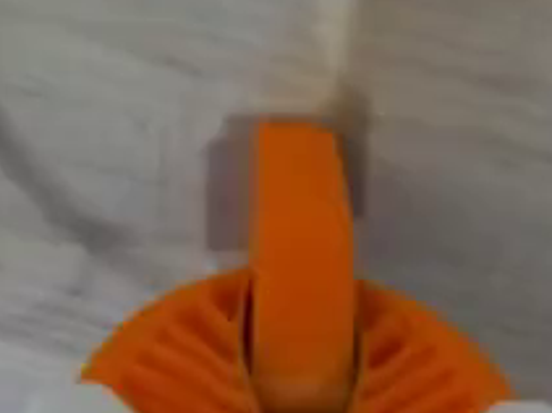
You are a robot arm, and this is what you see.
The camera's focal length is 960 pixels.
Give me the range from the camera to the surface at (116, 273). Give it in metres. The surface at (116, 273) sits about 0.255 metres away.
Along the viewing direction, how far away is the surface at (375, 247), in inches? 9.7 inches.
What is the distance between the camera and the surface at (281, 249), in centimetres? It's 18.5 centimetres away.
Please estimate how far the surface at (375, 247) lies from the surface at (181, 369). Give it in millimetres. Looks like 90 millimetres.
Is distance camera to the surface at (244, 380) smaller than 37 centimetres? Yes
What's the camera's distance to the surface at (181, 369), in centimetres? It's about 17.0 centimetres away.
